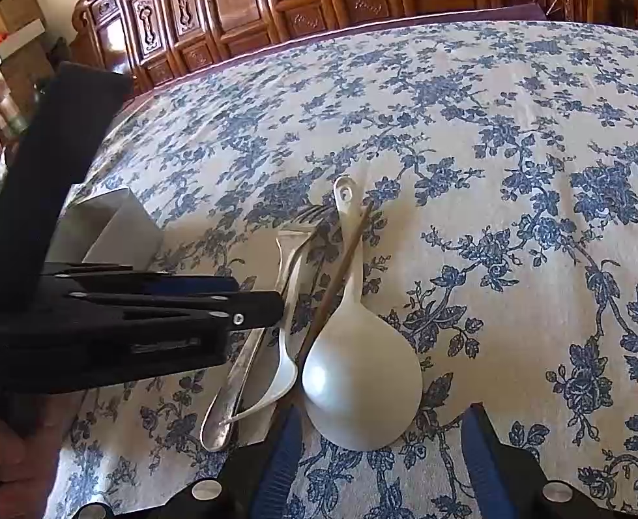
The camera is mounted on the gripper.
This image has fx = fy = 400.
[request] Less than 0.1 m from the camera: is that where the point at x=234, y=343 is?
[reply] no
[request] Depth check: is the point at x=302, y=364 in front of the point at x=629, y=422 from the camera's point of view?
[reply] no
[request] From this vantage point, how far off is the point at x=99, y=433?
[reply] 0.215 m
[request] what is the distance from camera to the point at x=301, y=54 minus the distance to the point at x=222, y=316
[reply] 0.477 m
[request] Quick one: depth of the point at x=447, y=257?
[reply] 0.214 m
